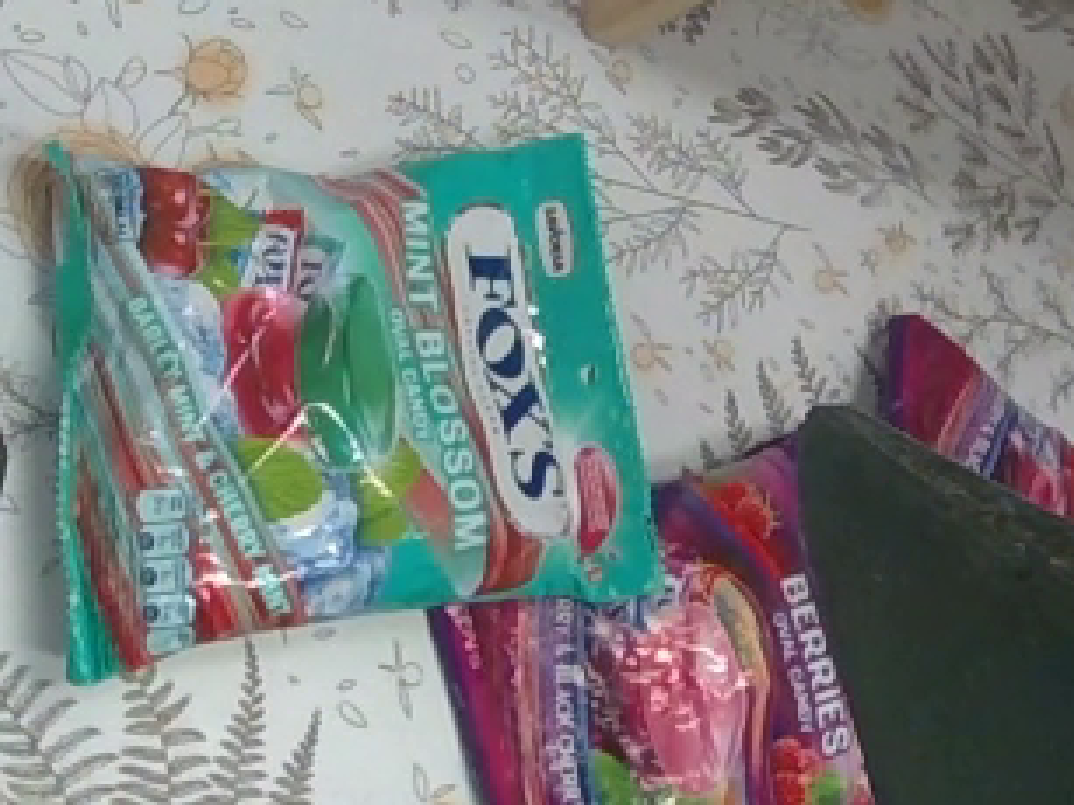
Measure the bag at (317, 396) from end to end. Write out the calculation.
Real size: about 16.1 cm
Edge pixels: (63, 415), (625, 374)
Size in pixels = sqrt((625 - 63)^2 + (415 - 374)^2) = 563 px
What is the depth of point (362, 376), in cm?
35.8
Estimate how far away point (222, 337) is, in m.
0.351
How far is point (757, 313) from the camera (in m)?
0.471
